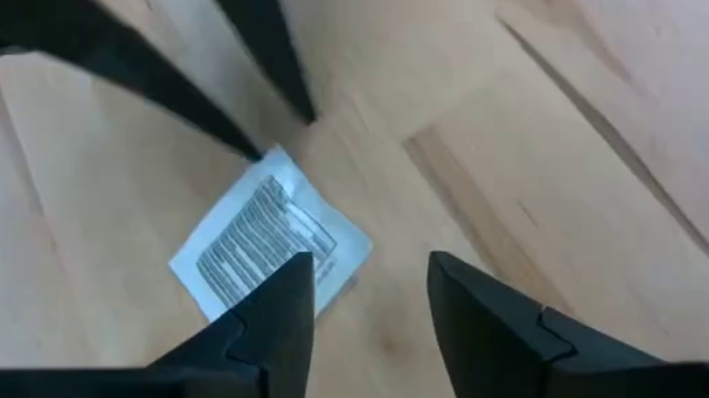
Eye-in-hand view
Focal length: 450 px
Where along the depth axis is the surface at (286, 186), counting from the camera?
[1] 14.3 centimeters
[2] 25.8 centimeters
[3] 46.6 centimeters
-> 1
How far is the surface at (372, 129) away from the surface at (286, 186)?
[1] 5.3 centimeters
[2] 3.3 centimeters
[3] 2.0 centimeters
-> 2
Need depth of the surface at (441, 48) from the camera.
[1] 3.8 centimeters
[2] 2.0 centimeters
[3] 13.5 centimeters
[4] 7.2 centimeters
-> 3
Tell me the distance from the viewpoint to the surface at (690, 272).
[1] 3.6 centimeters
[2] 6.2 centimeters
[3] 10.7 centimeters
-> 3
How far back from the lens is the surface at (36, 266)?
[1] 4.9 centimeters
[2] 17.0 centimeters
[3] 31.6 centimeters
[4] 9.2 centimeters
-> 2
Say whether the surface at (372, 129) is located less than 30 centimeters from the camera that shot this.
[1] Yes
[2] No
-> 1
